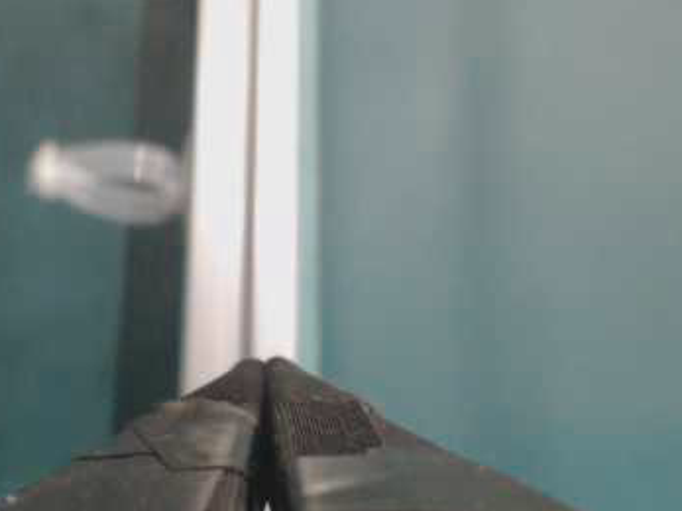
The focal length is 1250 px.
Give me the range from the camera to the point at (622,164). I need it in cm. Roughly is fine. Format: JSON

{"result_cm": 41}

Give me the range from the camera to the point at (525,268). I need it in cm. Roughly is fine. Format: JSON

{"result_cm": 39}

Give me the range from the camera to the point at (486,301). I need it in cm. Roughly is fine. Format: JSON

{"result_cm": 38}

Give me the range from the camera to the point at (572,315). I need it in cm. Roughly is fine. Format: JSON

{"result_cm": 38}

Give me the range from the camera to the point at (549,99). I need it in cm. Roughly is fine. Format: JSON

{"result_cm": 42}

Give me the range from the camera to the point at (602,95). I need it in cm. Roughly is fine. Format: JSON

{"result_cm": 42}

